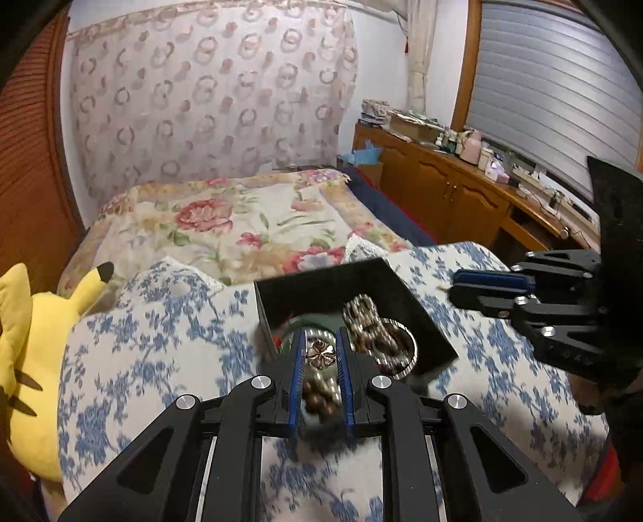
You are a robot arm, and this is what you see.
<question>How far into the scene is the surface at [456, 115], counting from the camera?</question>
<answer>1432 millimeters</answer>
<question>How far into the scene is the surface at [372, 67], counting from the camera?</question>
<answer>1597 millimeters</answer>
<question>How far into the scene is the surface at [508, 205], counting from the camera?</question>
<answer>990 millimeters</answer>
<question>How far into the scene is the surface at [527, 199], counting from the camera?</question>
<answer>1026 millimeters</answer>
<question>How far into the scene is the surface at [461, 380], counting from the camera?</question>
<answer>208 millimeters</answer>
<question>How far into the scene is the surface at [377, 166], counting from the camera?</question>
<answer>1753 millimeters</answer>
